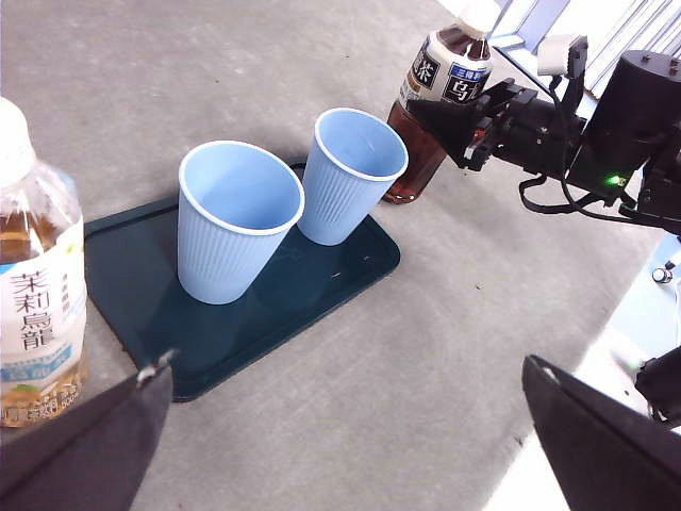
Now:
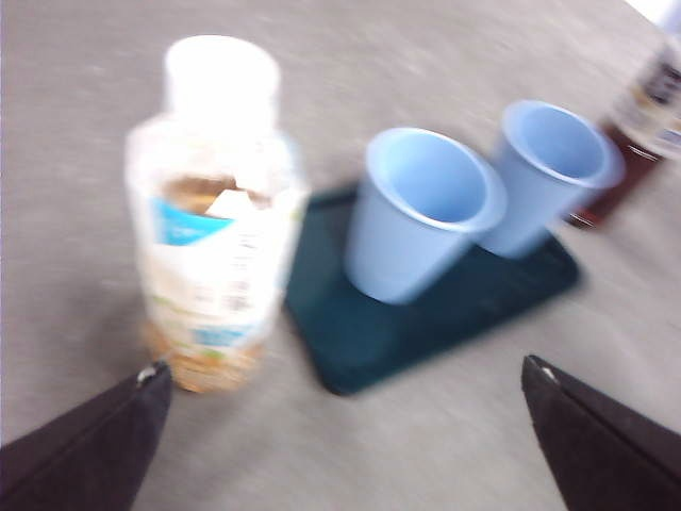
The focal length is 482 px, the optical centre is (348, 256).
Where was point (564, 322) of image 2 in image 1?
[388, 298]
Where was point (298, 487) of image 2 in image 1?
[143, 494]
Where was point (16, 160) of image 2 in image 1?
out of view
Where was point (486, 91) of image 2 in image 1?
[312, 90]
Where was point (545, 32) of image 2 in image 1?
[364, 31]
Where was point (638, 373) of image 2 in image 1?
[450, 333]
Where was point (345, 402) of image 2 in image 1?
[187, 407]
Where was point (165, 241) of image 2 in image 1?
out of view
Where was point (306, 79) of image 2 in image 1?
[124, 86]
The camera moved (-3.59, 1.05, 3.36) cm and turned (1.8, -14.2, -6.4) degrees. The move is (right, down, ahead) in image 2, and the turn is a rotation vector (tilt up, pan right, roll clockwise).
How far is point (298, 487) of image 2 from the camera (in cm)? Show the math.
Same point in image 1: (143, 494)
Lens distortion: small
Without the rotation = (143, 494) rotated by (-1.8, 14.2, 6.4) degrees = (247, 478)
Parallax in x = 247 − 298 = -51 px
Pixels from centre = 247 − 348 = -101 px
Depth = (focal length × move right − pixels from centre × move ahead) ÷ parallax = (482 × (-3.59) − (-101) × 3.36) ÷ (-51) = (-1730.38 − (-339.36)) ÷ (-51) = -1391.02 ÷ (-51) = 27.3 cm
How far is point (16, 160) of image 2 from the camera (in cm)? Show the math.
Same point in image 1: out of view, so can't triangulate
Estimated depth ≈ 35.8 cm
